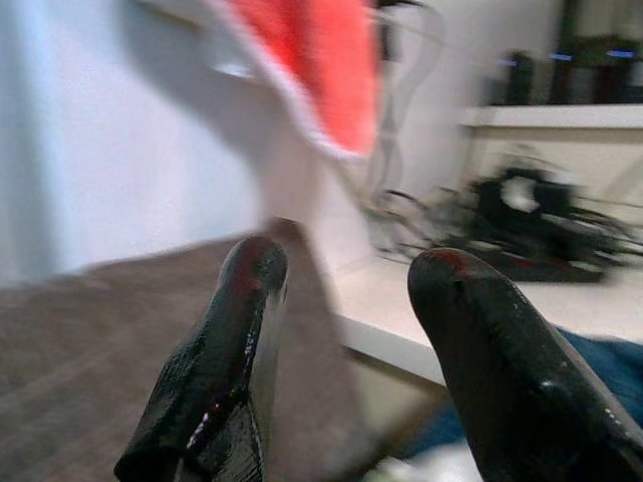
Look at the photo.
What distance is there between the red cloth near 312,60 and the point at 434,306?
205mm
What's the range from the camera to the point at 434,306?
86mm
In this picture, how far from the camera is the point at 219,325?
65mm
